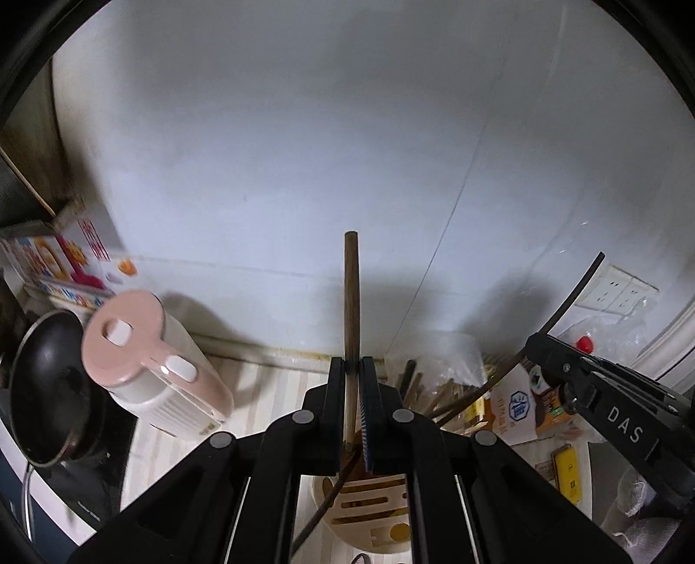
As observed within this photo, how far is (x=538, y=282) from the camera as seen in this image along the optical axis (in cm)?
28.6

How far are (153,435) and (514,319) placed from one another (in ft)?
2.095

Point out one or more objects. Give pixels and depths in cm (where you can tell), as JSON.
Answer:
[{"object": "pink-lidded white kettle", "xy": [147, 365], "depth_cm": 20.3}, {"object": "brown wooden chopstick", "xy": [351, 300], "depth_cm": 13.1}, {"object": "black pan", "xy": [43, 386]}, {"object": "beige slotted utensil holder", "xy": [373, 516], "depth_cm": 17.0}]

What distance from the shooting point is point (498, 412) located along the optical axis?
0.326m

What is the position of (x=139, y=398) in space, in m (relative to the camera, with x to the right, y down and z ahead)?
(-0.235, 0.115, 0.214)

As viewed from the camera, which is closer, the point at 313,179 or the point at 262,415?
the point at 313,179

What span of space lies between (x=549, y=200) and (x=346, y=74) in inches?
8.58

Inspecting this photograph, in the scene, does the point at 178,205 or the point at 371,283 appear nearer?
the point at 178,205

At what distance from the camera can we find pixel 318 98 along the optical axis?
15.7 centimetres

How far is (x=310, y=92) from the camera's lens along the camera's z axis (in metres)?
0.153

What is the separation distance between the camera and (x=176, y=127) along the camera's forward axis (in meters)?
0.164

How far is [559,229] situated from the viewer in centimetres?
22.0

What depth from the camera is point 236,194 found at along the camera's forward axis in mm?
225

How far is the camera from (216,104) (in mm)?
154

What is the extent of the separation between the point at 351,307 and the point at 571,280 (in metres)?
0.343

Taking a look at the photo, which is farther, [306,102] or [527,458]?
[527,458]

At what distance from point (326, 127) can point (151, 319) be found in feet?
0.844

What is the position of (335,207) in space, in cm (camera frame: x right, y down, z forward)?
(-1.2, -8.1, 23.5)
